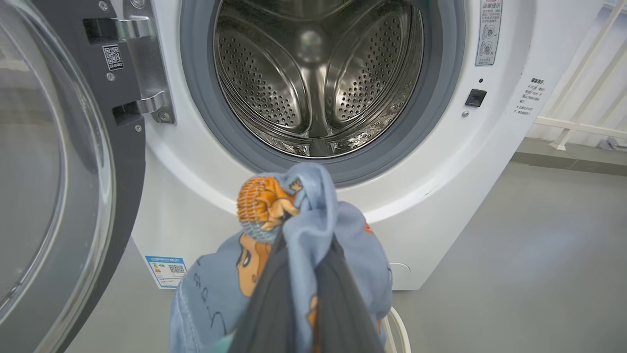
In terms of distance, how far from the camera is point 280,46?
0.524m

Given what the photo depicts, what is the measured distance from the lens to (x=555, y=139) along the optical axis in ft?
4.351

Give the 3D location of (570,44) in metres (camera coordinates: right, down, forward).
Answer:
(0.293, -0.145, 0.252)

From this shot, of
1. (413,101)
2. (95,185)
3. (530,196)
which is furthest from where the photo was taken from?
(530,196)

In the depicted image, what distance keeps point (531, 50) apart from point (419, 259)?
0.375 meters

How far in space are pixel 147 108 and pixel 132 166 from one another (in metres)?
0.062

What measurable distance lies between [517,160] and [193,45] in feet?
5.093

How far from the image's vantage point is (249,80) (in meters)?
0.544

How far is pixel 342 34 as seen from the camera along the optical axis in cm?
50.2

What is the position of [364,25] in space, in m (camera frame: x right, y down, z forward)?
(0.107, -0.299, 0.485)

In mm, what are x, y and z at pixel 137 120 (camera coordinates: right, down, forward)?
(-173, -51, 235)

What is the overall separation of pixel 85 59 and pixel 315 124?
0.519m

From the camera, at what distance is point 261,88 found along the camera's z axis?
1.844ft

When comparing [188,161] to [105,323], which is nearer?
[188,161]

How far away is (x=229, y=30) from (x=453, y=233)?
1.926 feet

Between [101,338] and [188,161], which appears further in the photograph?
[101,338]

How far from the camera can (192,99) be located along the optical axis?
0.273 metres

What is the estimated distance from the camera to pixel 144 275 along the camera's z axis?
508 millimetres

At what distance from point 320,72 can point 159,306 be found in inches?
23.56

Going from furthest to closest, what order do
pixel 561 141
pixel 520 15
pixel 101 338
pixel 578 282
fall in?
pixel 561 141 → pixel 578 282 → pixel 101 338 → pixel 520 15

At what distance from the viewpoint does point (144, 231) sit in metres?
0.377

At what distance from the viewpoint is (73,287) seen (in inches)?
8.17

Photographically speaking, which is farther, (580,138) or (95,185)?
(580,138)
